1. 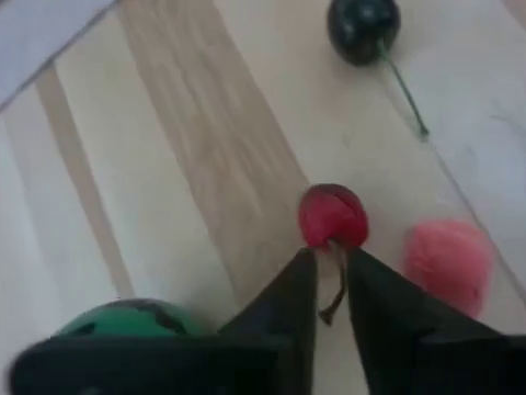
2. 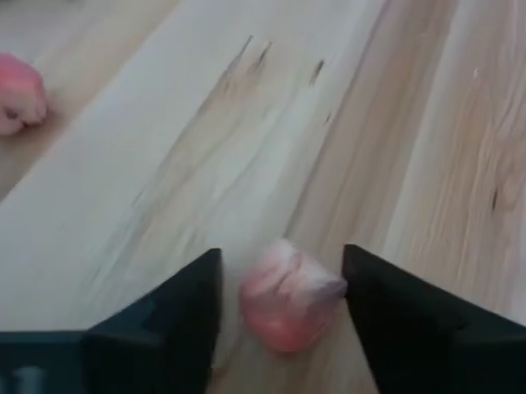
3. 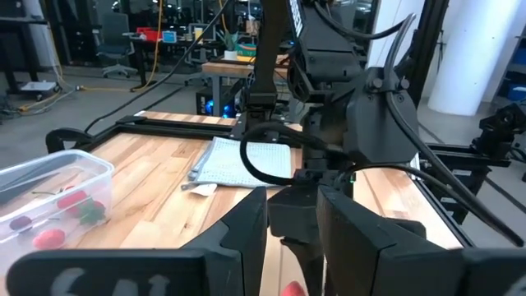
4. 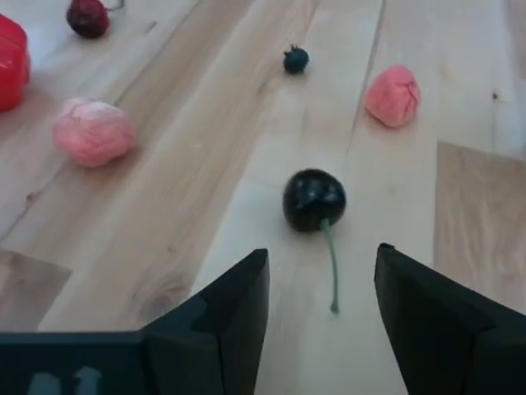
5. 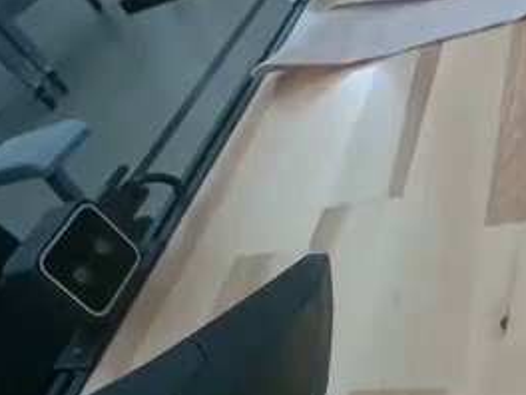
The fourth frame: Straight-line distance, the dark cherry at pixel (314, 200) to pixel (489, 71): 18 centimetres.
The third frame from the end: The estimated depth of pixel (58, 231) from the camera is 34 centimetres.
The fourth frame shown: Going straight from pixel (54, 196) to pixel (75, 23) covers 12 centimetres.
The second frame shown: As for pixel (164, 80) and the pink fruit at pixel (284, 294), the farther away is pixel (164, 80).
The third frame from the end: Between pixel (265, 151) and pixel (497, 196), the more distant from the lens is pixel (497, 196).
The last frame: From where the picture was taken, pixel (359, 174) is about 33 centimetres away.
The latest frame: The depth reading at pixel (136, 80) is 324 centimetres.
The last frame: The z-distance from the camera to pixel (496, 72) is 33 centimetres.
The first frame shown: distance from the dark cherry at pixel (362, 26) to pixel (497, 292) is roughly 9 centimetres
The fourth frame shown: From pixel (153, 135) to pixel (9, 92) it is 7 centimetres.
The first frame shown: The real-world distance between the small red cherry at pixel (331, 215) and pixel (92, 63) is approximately 15 centimetres.
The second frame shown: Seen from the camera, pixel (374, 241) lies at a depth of 13 centimetres.
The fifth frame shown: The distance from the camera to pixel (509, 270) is 24 centimetres.
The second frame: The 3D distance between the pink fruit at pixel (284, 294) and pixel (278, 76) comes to 11 centimetres.
